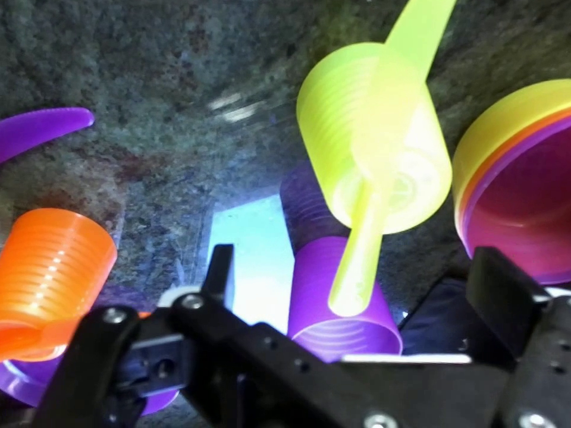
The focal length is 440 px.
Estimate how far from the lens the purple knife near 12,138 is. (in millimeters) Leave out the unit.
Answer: 265
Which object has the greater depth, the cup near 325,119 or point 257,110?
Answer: point 257,110
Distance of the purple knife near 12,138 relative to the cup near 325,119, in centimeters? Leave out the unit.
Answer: 19.5
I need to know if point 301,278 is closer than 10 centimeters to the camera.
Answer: No
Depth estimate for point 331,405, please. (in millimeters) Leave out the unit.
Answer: 73
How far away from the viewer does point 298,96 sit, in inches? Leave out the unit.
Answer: 10.1
